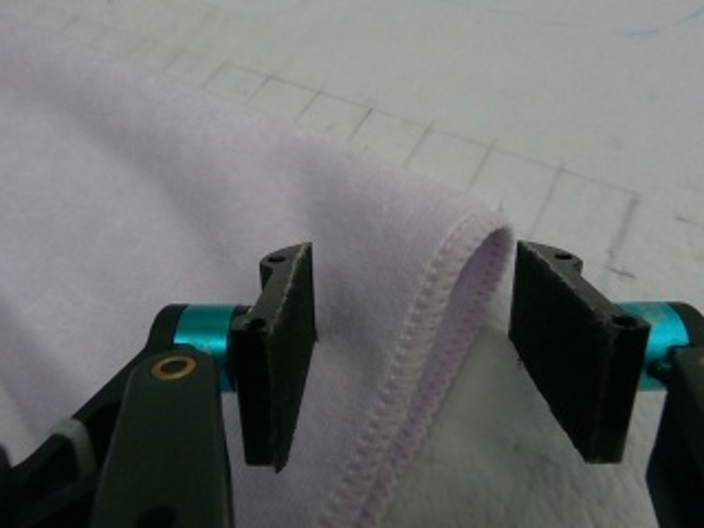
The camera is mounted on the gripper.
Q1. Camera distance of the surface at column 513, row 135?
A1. That's 13.4 centimeters.

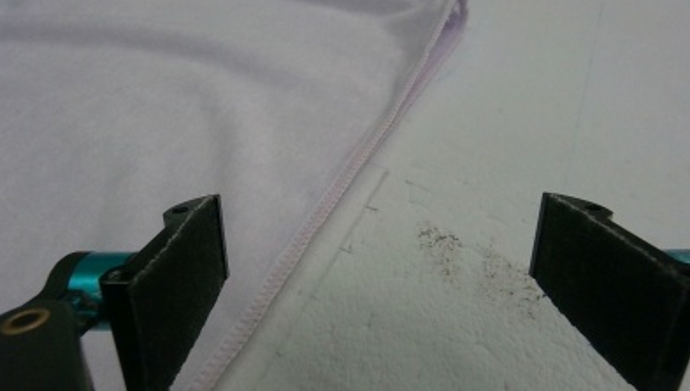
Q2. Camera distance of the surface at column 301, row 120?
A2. That's 20.7 centimeters.

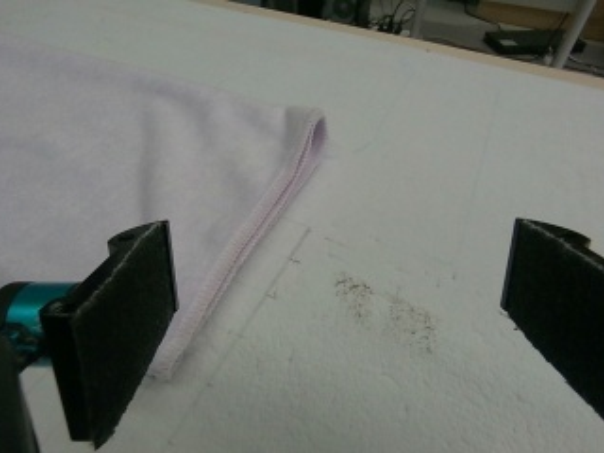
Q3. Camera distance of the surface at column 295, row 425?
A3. That's 15.0 centimeters.

